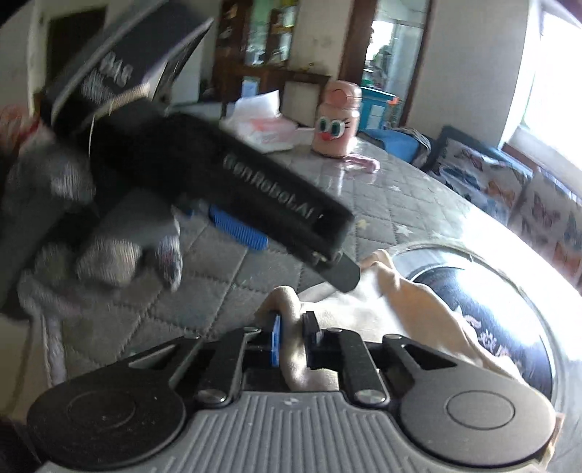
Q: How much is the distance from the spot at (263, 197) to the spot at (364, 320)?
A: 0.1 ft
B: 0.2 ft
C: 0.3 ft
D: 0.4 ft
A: D: 0.4 ft
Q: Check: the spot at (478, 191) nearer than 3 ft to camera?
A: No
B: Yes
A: A: No
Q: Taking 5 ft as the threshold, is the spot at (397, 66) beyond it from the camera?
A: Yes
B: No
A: A: Yes
